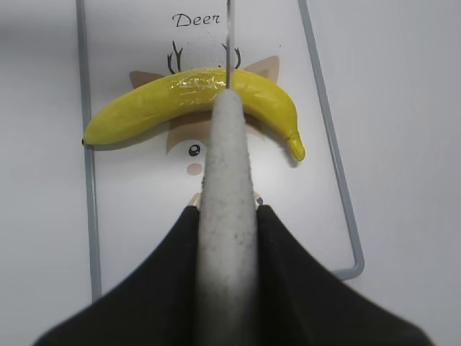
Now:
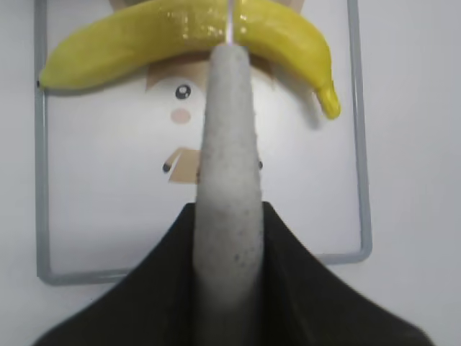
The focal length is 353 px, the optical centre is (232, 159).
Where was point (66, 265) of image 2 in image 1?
hidden
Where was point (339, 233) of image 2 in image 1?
[334, 251]
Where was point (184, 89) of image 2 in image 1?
[195, 148]
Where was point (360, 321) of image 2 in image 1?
on the gripper
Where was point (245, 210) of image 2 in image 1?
moved
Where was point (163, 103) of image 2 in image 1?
[179, 159]
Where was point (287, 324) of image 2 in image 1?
on the gripper
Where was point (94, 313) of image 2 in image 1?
on the gripper
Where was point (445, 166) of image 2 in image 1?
[416, 186]
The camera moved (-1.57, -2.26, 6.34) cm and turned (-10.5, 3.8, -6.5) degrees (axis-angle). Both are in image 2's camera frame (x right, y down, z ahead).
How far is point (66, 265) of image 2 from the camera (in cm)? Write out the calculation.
Same point in image 1: hidden, so can't triangulate
Estimated depth ≈ 22.7 cm
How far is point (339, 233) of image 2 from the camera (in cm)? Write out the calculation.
Same point in image 1: (334, 251)
Lens distortion: small
Corrected for the turn = (334, 251) rotated by (10.5, -3.8, 6.5) degrees = (299, 193)
Disparity in x = 299 − 339 = -40 px
Pixels from centre = 299 − 232 = 67 px
Depth = (focal length × move right − pixels from centre × move ahead) ÷ disparity = (353 × (-1.57) − 67 × 6.34) ÷ (-40) = (-554.21 − 424.78) ÷ (-40) = -978.99 ÷ (-40) = 24.5 cm
